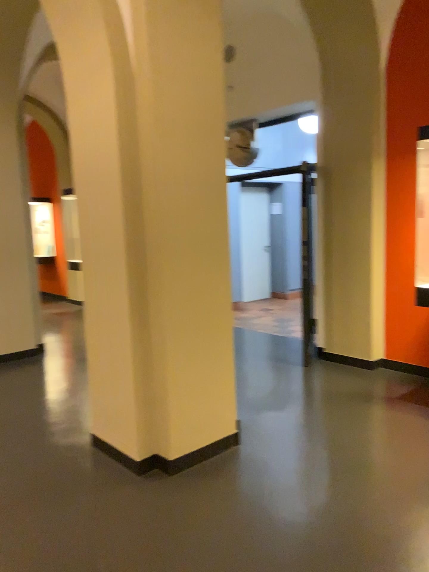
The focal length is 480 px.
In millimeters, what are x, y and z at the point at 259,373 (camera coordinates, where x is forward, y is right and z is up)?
(4547, 435, -891)

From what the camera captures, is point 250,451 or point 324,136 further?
point 324,136

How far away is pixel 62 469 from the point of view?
2.85 metres

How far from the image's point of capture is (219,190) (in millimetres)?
2867

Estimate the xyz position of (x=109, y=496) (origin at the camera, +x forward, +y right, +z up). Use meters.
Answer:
(2.55, -0.56, -1.16)

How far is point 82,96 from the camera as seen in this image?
9.02 ft

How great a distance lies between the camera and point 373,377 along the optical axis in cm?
426

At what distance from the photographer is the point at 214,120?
2.80m

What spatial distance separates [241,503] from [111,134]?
2.11 metres

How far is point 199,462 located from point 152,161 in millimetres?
1785

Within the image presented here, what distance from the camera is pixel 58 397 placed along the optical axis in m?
4.05

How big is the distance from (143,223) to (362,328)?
2738 millimetres

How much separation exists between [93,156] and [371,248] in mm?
2735

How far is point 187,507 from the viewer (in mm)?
2432

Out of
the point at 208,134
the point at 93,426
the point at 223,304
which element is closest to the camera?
the point at 208,134

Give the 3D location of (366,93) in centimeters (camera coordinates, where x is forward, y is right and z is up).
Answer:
(432, 139, 168)

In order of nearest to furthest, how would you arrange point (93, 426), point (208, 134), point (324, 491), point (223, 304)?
1. point (324, 491)
2. point (208, 134)
3. point (223, 304)
4. point (93, 426)

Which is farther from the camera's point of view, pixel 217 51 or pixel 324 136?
pixel 324 136

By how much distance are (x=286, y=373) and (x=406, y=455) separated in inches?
68.3

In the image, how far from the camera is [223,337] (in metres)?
2.98

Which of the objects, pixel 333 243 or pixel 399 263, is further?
pixel 333 243

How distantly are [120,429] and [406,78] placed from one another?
3724 mm

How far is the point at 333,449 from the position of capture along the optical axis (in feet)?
9.75
